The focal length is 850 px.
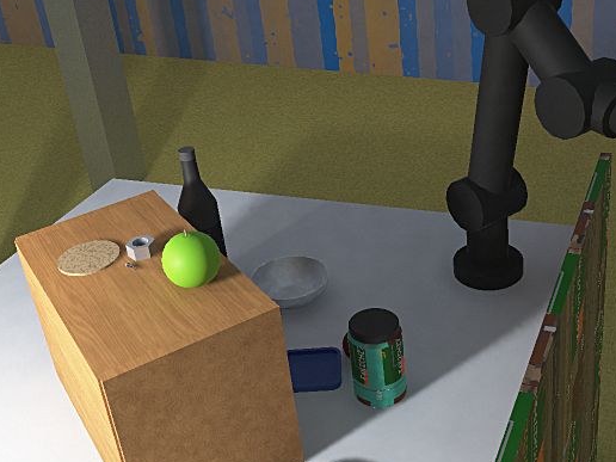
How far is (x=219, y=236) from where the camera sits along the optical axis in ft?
5.32

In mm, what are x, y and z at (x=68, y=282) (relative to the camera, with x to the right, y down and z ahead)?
(-351, 75, 1233)

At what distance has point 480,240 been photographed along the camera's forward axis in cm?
155.8

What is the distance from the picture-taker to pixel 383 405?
1329mm

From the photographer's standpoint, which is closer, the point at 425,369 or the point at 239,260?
the point at 425,369

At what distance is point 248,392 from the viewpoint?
3.764 feet

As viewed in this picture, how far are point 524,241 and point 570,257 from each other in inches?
14.08

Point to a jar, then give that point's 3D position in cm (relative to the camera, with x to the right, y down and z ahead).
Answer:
(376, 357), at (10.2, 18.8, 128.4)

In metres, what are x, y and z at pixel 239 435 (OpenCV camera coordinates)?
(-0.094, 0.278, 1.168)

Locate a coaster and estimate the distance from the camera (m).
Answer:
[88,258], 1.280 m

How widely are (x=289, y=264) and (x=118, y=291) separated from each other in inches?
20.98

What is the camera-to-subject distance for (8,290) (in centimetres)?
177.4

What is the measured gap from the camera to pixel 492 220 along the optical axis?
4.968ft

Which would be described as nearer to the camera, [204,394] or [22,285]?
[204,394]

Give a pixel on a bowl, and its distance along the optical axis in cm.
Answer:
[291,279], 166.9 cm

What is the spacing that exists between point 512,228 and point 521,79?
18.26 inches

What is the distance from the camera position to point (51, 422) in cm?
139.3

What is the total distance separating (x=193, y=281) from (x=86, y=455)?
378mm

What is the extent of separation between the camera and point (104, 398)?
1042mm

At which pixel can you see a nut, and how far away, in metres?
(141,247), 1.256 metres

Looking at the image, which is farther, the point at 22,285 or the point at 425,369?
the point at 22,285
